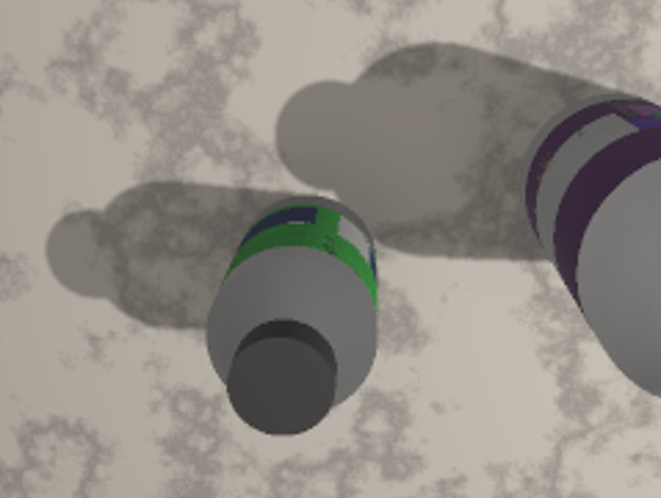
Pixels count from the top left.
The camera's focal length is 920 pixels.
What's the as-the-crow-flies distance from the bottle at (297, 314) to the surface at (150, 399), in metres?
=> 0.141 metres
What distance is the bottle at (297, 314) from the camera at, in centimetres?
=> 26.4 centimetres
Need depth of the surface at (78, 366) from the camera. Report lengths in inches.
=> 14.9 inches
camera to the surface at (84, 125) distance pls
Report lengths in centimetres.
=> 34.8 centimetres
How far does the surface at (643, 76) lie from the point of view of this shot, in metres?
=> 0.333 metres
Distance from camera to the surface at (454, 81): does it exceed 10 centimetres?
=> Yep
